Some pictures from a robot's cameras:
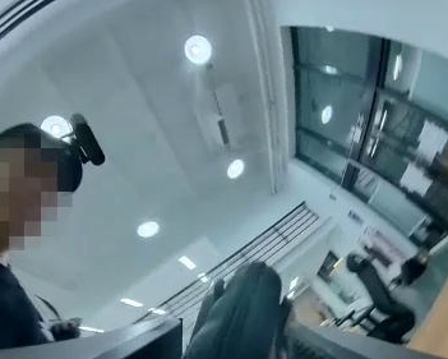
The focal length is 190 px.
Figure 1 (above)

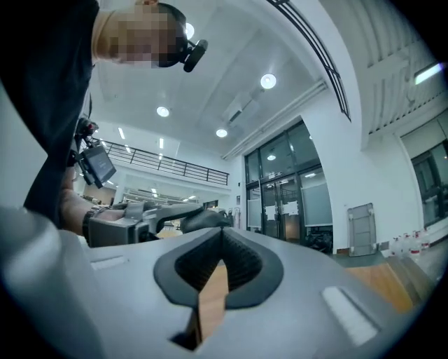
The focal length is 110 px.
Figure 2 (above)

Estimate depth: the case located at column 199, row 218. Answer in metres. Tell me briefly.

About 0.15 m from the camera.

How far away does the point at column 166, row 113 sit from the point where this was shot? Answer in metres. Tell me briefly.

I'd say 3.61 m.

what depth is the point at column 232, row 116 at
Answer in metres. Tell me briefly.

The depth is 3.72 m.

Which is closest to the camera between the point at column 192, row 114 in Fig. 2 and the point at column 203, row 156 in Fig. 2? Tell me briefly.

the point at column 192, row 114 in Fig. 2

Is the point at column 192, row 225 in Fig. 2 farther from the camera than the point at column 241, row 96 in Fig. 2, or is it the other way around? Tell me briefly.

It's the point at column 241, row 96 in Fig. 2.

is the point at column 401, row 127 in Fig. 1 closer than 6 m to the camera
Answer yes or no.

yes

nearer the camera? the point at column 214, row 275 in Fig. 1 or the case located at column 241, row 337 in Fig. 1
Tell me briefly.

The case located at column 241, row 337 in Fig. 1, it seems.

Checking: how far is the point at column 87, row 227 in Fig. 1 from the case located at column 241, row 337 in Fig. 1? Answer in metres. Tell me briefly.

Close to 4.88 m.

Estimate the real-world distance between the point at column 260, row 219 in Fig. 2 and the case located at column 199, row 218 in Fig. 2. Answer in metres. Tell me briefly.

About 4.34 m apart.

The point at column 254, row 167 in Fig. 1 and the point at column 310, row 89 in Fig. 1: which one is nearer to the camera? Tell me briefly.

The point at column 310, row 89 in Fig. 1 is nearer.

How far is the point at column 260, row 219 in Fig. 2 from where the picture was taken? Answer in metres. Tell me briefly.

I'd say 3.85 m.

